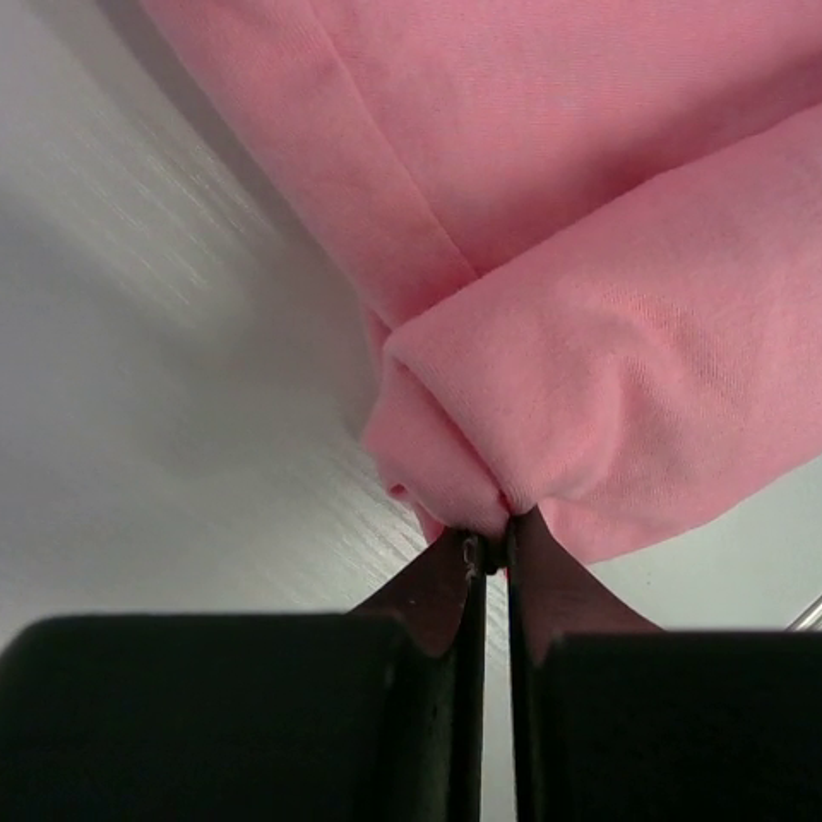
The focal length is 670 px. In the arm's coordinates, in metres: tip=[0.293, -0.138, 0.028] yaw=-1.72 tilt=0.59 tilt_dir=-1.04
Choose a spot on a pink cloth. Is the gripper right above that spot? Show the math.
Pink cloth: pixel (653, 240)
Spot straight below the gripper: (449, 446)
Error right in the picture ≈ 0.033 m
Error up in the picture ≈ 0.055 m
Picture right, in the arm's axes = (cos(yaw), sin(yaw)) = (cos(-1.72), sin(-1.72)) = (-0.149, -0.989)
Picture up, in the arm's axes = (-sin(yaw), cos(yaw)) = (0.989, -0.149)
Move = error right × picture right + error up × picture up = 0.033 × (-0.149, -0.989) + 0.055 × (0.989, -0.149) = (0.049, -0.041) m
New position = tip + move = (0.293, -0.138) + (0.049, -0.041) = (0.342, -0.179) m
Distance to move = √(0.049² + (-0.041)²) = 0.064 m
Lined up (within 0.02 m)? 0.064 ≥ 0.02, so no
